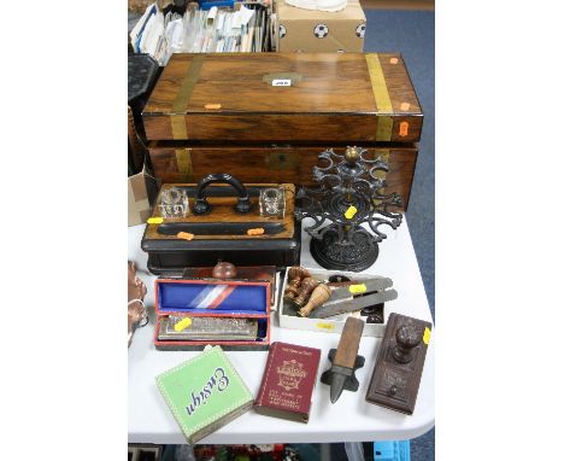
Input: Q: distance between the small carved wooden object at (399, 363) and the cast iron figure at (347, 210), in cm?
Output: about 25.7 cm
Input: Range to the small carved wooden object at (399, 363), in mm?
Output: about 1118 mm
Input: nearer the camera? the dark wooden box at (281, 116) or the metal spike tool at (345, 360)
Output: the metal spike tool
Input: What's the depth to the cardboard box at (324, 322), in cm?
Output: about 117.2 cm
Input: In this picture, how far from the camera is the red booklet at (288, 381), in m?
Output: about 1.100 m
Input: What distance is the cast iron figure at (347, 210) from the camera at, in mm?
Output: about 1215 mm
